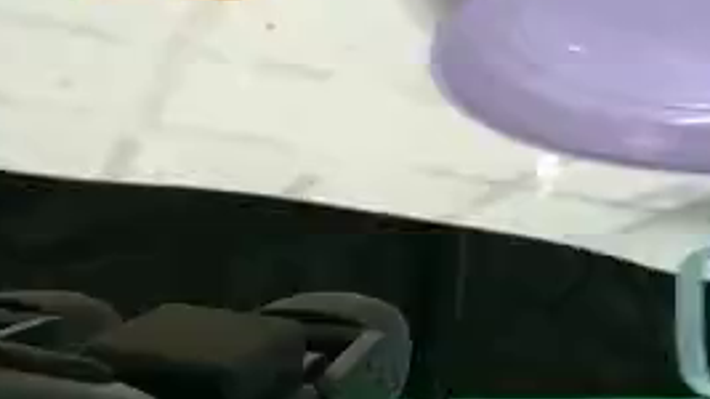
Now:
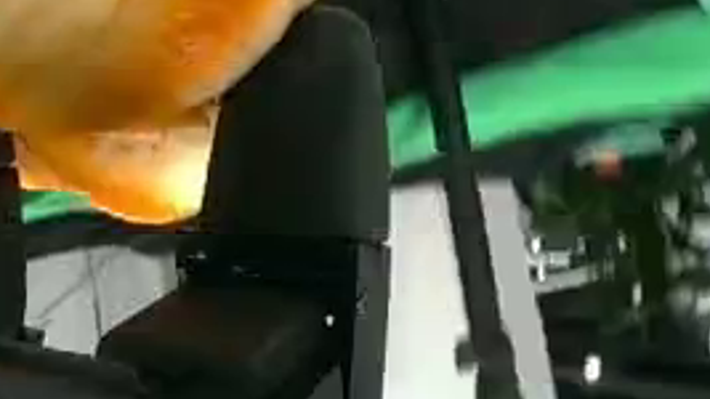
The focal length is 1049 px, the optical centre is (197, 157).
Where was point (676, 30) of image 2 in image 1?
out of view
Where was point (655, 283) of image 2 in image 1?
out of view
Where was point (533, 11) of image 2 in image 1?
[531, 355]
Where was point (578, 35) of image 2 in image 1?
[567, 390]
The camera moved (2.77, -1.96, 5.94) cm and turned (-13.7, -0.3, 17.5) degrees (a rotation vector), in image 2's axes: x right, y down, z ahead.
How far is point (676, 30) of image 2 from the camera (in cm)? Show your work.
In image 1: out of view, so can't triangulate
Estimated depth ≈ 81.6 cm
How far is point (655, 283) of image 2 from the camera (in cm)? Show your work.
In image 1: out of view, so can't triangulate
Estimated depth ≈ 410.9 cm
